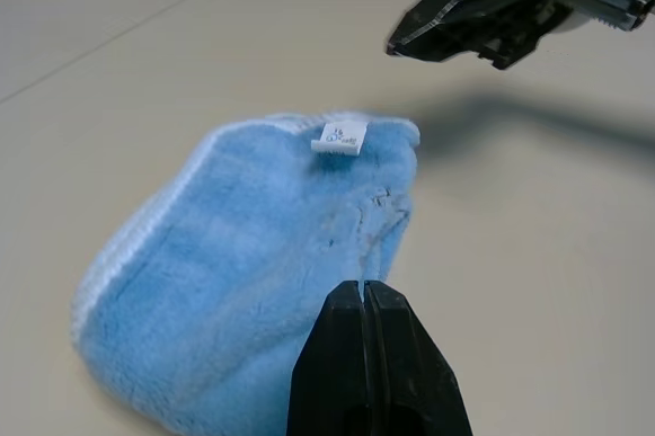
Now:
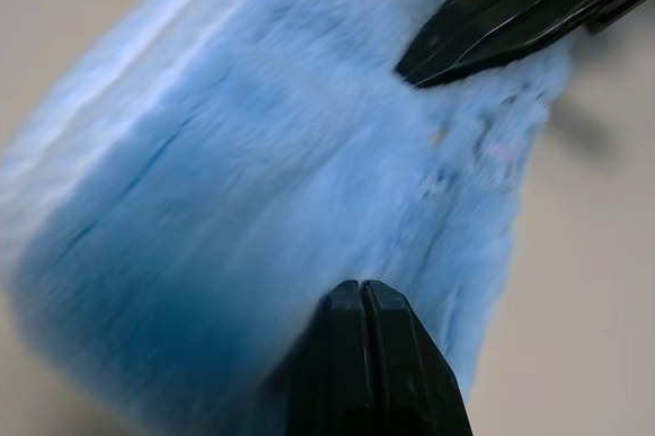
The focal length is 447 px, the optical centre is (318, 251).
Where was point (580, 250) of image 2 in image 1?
[414, 279]
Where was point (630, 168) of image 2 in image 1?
[449, 232]
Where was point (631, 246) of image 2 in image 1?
[447, 273]
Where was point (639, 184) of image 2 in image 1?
[454, 240]
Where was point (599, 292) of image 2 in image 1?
[425, 300]
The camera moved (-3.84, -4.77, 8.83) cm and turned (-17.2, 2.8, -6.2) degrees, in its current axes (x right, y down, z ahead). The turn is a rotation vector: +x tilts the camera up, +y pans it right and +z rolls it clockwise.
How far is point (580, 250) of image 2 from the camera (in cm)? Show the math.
Match in image 1: (414, 279)
Lens distortion: small
Without the rotation = (414, 279) rotated by (17.2, -2.8, 6.2) degrees = (397, 153)
Parallax in x = 397 - 580 = -183 px
Pixels from centre = 397 - 318 = 79 px
Depth = (focal length · move right - pixels from centre · move ahead) / parallax = (447 · (-3.84) - 79 · 8.83) / (-183) = (-1716.48 - 697.57) / (-183) = -2414.05 / (-183) = 13.2 cm
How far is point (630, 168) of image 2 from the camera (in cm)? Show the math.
Match in image 1: (449, 232)
Lens distortion: small
Without the rotation = (449, 232) rotated by (17.2, -2.8, 6.2) degrees = (441, 107)
Parallax in x = 441 - 630 = -189 px
Pixels from centre = 441 - 318 = 123 px
Depth = (focal length · move right - pixels from centre · move ahead) / parallax = (447 · (-3.84) - 123 · 8.83) / (-189) = (-1716.48 - 1086.09) / (-189) = -2802.57 / (-189) = 14.8 cm
